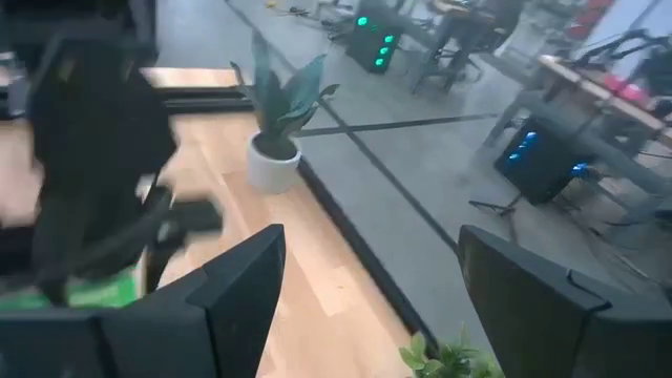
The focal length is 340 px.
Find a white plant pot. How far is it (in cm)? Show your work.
Location: (271, 173)
Edges: (248, 160), (296, 169)
Span in pixels = sqrt((296 - 248)^2 + (169 - 160)^2) = 49 px
True span ≈ 8.5 cm
Distance = focal length * true span / span in pixels = 340 * 8.5 / 49 = 59.0 cm
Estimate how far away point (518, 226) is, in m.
2.50
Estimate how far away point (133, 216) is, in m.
0.22
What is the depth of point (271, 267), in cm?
9.2
